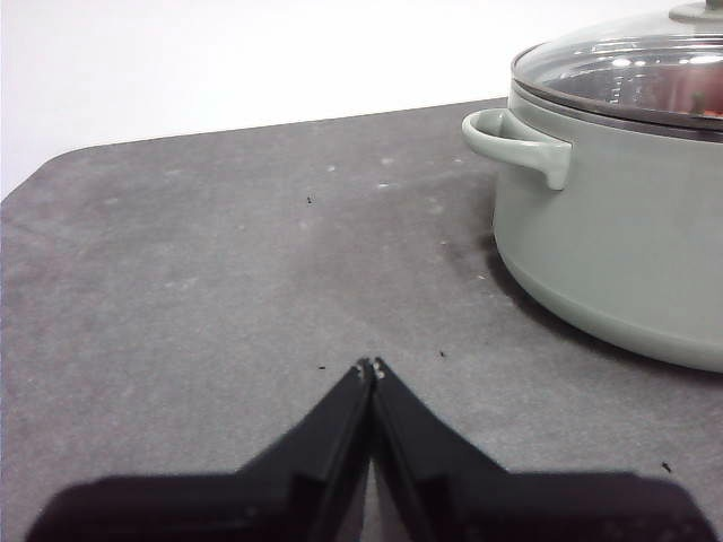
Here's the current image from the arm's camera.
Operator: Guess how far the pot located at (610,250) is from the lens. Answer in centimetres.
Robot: 26.3 cm from the camera.
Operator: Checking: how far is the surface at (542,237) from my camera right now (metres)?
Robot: Roughly 0.299 m from the viewpoint.
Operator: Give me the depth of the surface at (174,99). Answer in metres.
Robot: 0.726 m, roughly.
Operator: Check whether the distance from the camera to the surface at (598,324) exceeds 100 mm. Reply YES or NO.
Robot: YES
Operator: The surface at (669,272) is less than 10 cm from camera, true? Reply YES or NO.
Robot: NO
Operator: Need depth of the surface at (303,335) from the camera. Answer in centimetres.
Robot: Somewhere near 34.3 cm.
